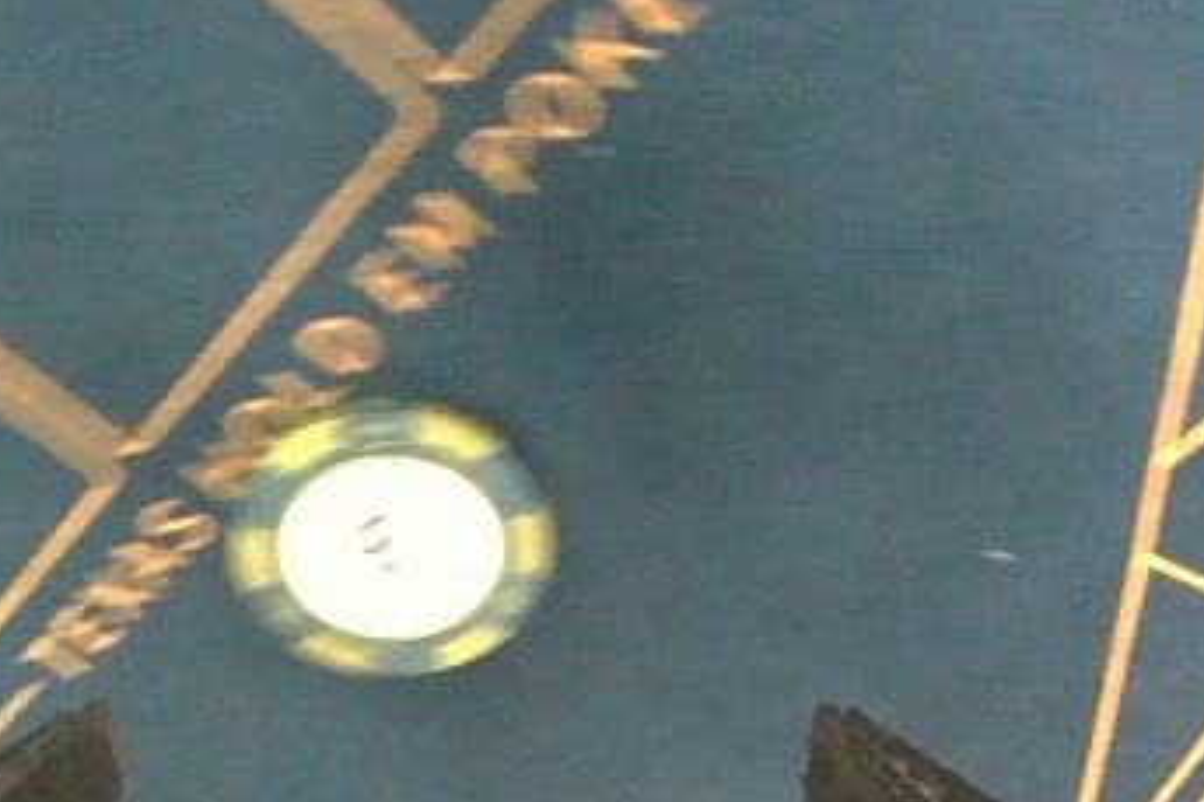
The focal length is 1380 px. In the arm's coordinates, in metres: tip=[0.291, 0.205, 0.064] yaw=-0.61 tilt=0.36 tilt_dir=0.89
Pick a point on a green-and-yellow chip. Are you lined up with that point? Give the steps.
Green-and-yellow chip: pixel (390, 544)
Spot straight below the gripper: (464, 561)
Error right in the image ≈ -0.010 m
Error up in the image ≈ 0.003 m
Image right, in the arm's axes = (cos(yaw), sin(yaw)) = (cos(-0.61), sin(-0.61)) = (0.820, -0.573)
Image up, in the arm's axes = (-sin(yaw), cos(yaw)) = (0.573, 0.820)
Move = error right × image right + error up × image up = -0.010 × (0.820, -0.573) + 0.003 × (0.573, 0.820) = (-0.006, 0.008) m
Goal = tip + move = (0.291, 0.205) + (-0.006, 0.008) = (0.285, 0.213) m
Distance to move = √((-0.006)² + 0.008²) = 0.010 m
Lined up (within 0.02 m)? 0.010 < 0.02, so yes
